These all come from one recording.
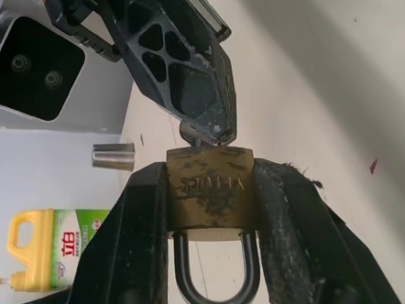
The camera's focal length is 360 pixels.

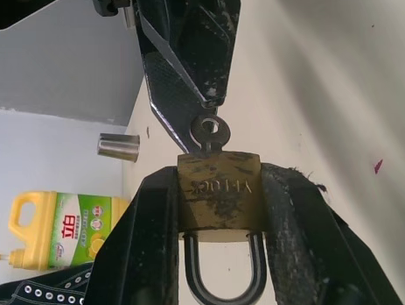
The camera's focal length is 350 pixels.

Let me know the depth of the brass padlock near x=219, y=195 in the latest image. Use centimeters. 9.1
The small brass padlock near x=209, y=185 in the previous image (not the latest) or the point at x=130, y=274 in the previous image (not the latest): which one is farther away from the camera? small brass padlock near x=209, y=185 in the previous image (not the latest)
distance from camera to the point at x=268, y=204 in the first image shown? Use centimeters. 8.5
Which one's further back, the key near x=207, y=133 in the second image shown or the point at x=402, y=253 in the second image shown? point at x=402, y=253 in the second image shown
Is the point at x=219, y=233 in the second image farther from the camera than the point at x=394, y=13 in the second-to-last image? No
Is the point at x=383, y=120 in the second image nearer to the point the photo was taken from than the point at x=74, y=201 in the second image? Yes
